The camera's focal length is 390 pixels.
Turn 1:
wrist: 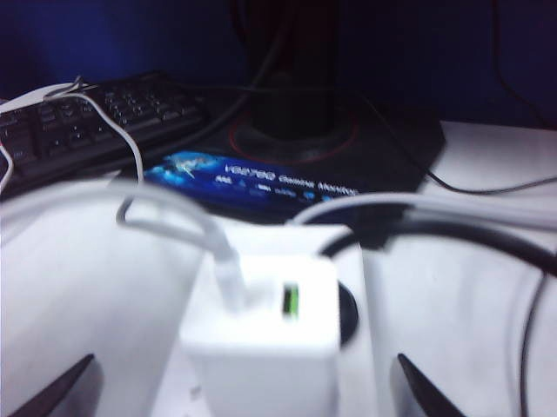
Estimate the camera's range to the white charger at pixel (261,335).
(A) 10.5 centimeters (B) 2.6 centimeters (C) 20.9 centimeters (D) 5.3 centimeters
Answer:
(A) 10.5 centimeters
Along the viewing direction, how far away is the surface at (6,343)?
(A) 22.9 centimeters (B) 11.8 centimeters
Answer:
(A) 22.9 centimeters
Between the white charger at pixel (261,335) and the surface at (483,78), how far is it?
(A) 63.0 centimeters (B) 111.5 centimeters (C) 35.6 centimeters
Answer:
(C) 35.6 centimeters
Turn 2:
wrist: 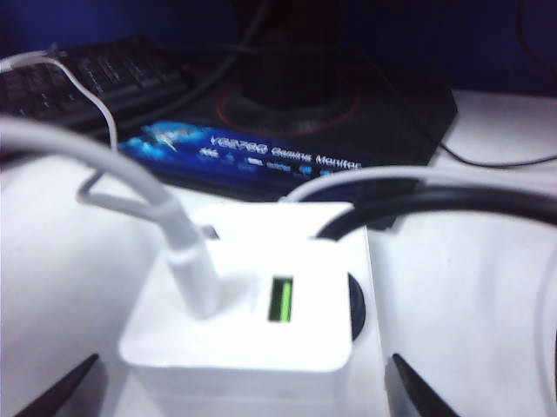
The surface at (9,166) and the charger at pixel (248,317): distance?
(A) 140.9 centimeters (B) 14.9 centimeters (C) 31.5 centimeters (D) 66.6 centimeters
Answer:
(C) 31.5 centimeters
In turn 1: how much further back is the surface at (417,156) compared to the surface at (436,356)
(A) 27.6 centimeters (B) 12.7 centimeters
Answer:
(B) 12.7 centimeters
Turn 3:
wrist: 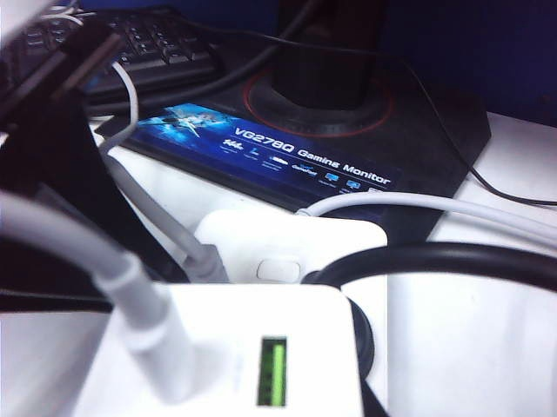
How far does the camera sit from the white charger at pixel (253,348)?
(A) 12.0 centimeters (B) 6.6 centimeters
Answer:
(B) 6.6 centimeters
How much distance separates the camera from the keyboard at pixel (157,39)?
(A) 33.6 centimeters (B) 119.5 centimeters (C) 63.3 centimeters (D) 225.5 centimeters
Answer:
(A) 33.6 centimeters
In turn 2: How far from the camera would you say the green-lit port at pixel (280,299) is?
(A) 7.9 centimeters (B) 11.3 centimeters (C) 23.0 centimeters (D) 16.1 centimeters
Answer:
(A) 7.9 centimeters
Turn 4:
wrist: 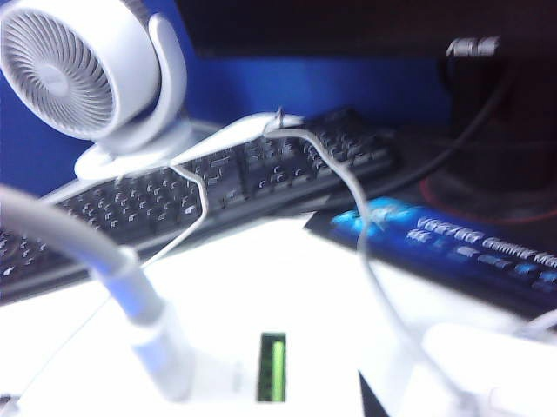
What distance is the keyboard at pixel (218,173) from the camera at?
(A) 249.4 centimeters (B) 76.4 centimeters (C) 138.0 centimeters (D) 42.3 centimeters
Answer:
(D) 42.3 centimeters
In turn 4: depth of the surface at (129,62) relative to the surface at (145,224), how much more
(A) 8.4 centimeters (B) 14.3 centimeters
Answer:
(B) 14.3 centimeters
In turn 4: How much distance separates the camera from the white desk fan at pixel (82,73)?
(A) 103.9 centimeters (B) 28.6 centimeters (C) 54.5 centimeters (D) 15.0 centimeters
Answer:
(C) 54.5 centimeters
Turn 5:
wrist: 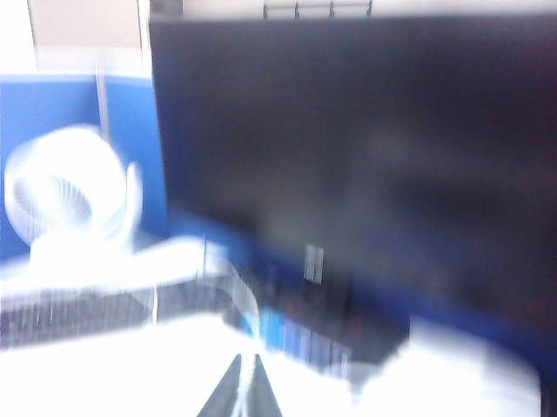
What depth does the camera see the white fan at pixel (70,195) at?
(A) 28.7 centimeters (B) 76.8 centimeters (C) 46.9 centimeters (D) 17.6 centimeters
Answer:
(B) 76.8 centimeters
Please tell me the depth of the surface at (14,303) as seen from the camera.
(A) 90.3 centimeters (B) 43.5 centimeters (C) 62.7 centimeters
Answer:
(C) 62.7 centimeters
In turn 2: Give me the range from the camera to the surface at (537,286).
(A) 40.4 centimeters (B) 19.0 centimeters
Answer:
(B) 19.0 centimeters
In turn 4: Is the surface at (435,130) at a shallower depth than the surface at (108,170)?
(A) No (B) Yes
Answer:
(B) Yes
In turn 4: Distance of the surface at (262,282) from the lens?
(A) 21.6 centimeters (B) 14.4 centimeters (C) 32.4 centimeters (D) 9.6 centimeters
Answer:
(C) 32.4 centimeters
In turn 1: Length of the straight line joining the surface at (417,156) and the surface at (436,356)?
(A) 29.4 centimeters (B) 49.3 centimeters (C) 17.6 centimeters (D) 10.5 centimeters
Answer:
(C) 17.6 centimeters
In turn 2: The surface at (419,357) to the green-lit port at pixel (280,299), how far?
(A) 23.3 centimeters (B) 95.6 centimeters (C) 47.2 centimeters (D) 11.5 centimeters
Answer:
(D) 11.5 centimeters
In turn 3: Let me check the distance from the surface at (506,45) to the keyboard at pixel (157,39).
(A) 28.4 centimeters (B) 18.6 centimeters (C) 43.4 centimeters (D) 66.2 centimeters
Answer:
(A) 28.4 centimeters
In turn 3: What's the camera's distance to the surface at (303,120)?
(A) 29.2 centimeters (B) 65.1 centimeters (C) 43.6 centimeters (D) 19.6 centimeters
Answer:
(A) 29.2 centimeters
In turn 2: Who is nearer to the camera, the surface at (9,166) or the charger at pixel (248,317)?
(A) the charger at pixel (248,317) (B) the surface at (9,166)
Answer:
(A) the charger at pixel (248,317)
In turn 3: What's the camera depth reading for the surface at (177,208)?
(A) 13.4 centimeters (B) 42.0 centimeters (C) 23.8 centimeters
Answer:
(C) 23.8 centimeters
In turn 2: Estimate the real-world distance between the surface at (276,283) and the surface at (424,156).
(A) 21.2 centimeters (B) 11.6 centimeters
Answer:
(A) 21.2 centimeters
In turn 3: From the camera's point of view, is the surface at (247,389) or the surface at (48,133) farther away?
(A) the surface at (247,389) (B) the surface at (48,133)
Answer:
(B) the surface at (48,133)
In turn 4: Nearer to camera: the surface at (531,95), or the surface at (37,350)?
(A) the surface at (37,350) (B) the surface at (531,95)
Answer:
(B) the surface at (531,95)
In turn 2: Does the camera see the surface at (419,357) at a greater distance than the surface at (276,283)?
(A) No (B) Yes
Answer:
(B) Yes
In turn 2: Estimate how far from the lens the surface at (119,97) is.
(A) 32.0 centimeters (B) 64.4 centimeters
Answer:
(A) 32.0 centimeters
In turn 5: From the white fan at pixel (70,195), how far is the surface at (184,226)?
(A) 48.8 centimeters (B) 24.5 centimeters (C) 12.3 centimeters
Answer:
(B) 24.5 centimeters
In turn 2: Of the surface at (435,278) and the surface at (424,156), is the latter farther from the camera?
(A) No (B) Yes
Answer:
(B) Yes
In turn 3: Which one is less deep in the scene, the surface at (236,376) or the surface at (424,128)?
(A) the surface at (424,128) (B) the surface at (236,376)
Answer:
(B) the surface at (236,376)
